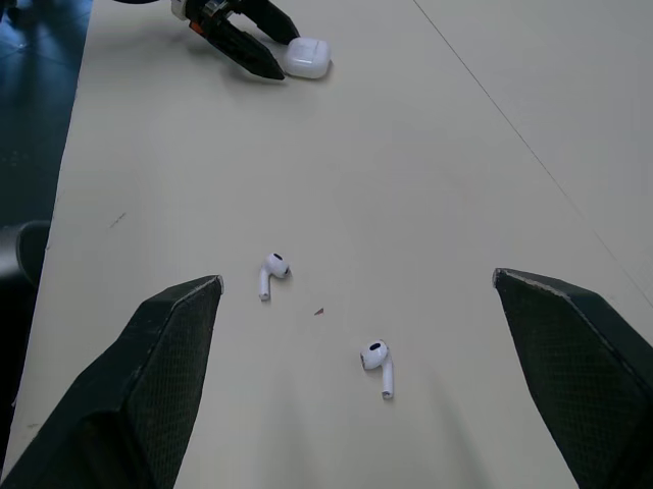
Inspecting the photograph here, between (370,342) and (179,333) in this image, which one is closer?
(179,333)

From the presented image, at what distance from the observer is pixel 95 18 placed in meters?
0.39

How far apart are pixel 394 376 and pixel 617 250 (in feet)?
0.66

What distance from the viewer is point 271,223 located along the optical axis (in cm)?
26.9

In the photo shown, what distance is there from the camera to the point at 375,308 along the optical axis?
240 millimetres

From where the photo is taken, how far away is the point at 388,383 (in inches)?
8.28

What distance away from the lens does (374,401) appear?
209mm

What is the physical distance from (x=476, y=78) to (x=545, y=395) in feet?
1.29

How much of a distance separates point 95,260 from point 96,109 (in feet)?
0.48

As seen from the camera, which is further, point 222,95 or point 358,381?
point 222,95

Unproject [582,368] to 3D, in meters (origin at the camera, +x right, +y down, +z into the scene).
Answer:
(0.045, 0.022, 0.070)

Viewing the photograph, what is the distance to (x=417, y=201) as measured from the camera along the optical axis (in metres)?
0.29

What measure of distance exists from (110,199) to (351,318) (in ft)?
0.59

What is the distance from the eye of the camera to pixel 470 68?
1.361 ft

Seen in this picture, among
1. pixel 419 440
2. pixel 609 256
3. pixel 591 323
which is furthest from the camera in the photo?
pixel 609 256

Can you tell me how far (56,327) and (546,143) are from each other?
39.5 centimetres

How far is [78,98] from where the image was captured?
32.3cm

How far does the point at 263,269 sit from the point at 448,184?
0.16m

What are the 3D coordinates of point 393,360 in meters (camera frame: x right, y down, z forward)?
(0.036, 0.064, 0.223)

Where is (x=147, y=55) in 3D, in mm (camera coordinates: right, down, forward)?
(-167, -176, 366)

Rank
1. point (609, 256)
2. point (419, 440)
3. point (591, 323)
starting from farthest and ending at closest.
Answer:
point (609, 256) → point (419, 440) → point (591, 323)

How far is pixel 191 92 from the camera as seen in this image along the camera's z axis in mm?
343

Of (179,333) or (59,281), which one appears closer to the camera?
(179,333)
